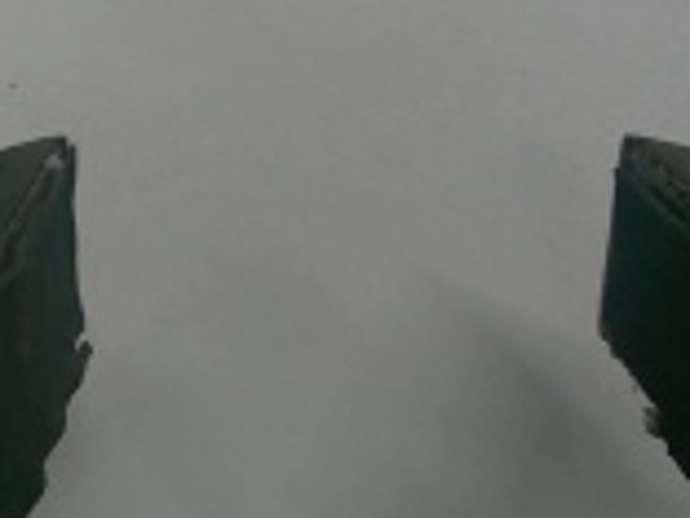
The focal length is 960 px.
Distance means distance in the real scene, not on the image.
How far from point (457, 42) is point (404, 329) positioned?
49 mm

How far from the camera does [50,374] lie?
0.086 meters

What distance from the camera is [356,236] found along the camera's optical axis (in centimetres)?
13.0

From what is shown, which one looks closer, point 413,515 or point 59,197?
point 59,197

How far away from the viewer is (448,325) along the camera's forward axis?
0.411ft

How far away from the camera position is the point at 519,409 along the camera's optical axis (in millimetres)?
121

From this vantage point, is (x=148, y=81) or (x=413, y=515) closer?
(x=413, y=515)

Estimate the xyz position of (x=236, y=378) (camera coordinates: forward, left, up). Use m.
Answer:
(0.119, 0.013, -0.014)

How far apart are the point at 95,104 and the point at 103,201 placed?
1.6 centimetres

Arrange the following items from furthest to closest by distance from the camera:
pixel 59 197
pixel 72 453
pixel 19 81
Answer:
pixel 19 81 > pixel 72 453 > pixel 59 197

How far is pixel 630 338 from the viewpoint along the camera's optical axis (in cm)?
10.5

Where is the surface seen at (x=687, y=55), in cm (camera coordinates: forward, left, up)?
(15.1, -5.3, 3.2)

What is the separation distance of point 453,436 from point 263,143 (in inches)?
1.85

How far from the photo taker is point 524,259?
131mm

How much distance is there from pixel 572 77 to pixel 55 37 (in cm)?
7.8

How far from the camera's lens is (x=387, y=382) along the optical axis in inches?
4.76

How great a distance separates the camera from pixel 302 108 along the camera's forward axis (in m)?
0.138

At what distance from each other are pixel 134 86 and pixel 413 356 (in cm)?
5.5

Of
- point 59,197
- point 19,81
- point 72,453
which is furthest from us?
point 19,81

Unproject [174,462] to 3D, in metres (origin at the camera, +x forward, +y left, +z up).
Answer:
(0.113, 0.020, -0.023)

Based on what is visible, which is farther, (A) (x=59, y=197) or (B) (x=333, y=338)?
(B) (x=333, y=338)

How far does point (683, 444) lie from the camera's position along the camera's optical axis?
9.1 centimetres
